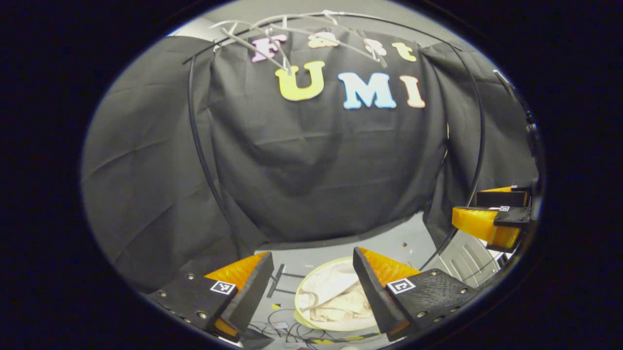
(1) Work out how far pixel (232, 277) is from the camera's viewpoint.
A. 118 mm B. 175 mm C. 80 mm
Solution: C. 80 mm
